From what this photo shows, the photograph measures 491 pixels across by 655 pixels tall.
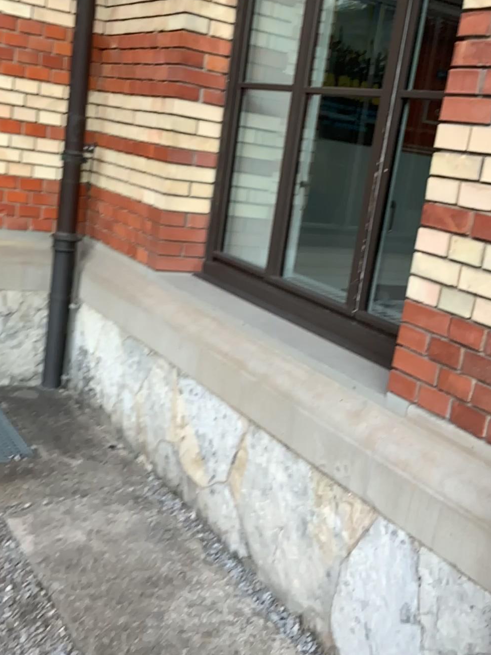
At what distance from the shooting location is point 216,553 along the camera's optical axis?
2.94 metres

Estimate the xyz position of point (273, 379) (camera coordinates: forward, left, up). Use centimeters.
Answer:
(278, -10, -18)

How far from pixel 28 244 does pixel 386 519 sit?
278 cm

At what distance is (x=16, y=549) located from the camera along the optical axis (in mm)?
2840

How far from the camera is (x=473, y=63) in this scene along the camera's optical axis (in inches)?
82.0

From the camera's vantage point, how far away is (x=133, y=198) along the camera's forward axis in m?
4.11

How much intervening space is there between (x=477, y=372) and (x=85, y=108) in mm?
2973

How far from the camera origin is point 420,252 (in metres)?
2.23

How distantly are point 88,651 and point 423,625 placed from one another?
96 centimetres

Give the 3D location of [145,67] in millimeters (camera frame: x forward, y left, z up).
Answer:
(3969, 491, 1278)

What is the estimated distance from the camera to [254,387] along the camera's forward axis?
9.42 feet

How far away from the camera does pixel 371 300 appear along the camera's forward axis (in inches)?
114

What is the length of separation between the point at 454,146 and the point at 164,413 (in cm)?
189

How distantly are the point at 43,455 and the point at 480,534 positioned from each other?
2.23 metres

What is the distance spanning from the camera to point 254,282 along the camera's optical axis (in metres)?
3.52

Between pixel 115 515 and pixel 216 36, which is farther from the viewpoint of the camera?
pixel 216 36

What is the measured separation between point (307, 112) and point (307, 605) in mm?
1864

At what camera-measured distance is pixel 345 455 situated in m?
2.39

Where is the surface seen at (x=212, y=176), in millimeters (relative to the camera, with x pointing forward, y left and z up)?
(3703, 148, 695)
